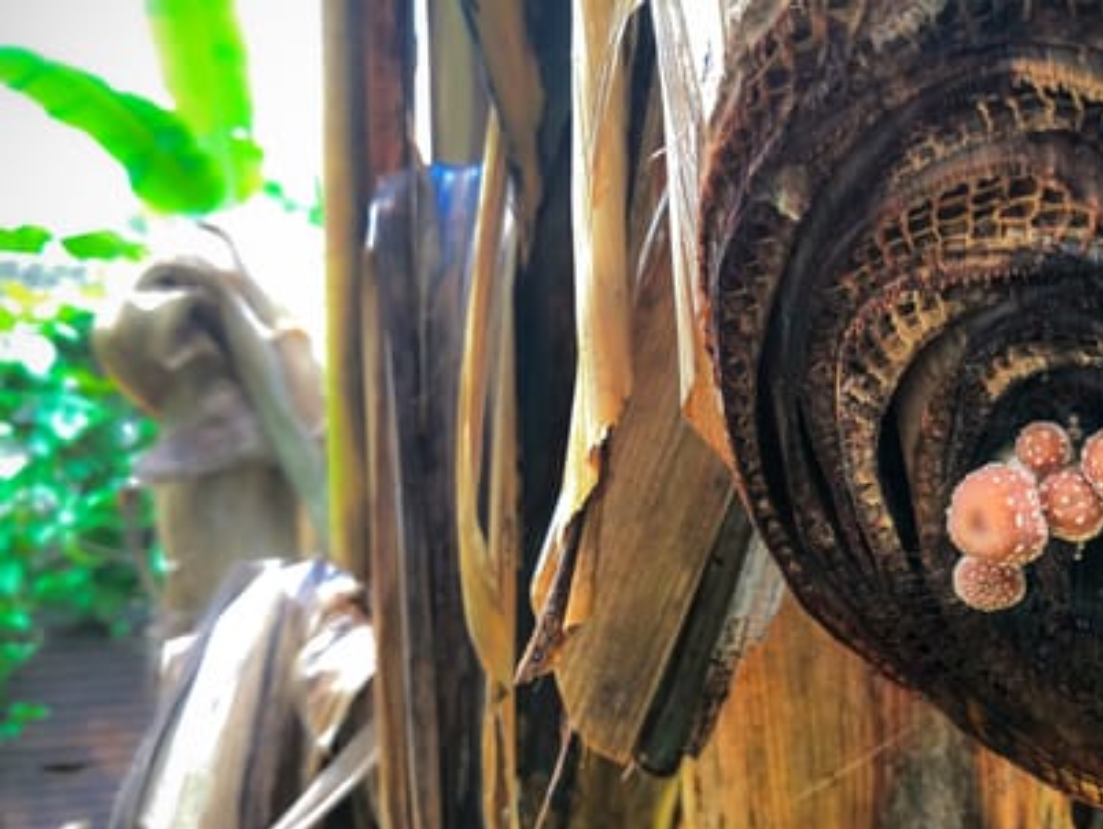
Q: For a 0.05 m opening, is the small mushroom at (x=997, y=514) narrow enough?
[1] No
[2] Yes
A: [2] Yes
